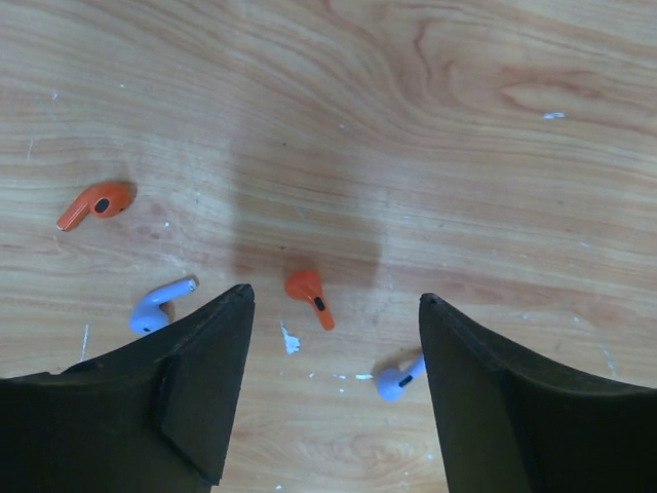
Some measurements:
Q: The pale lavender earbud at (149, 318): nearer than 6 centimeters to the end effector's fingertips? Answer yes or no.
A: no
Q: Fingertips: closer than 5 centimeters to the tiny orange-red earbud at (106, 199)? Answer yes or no.
A: no
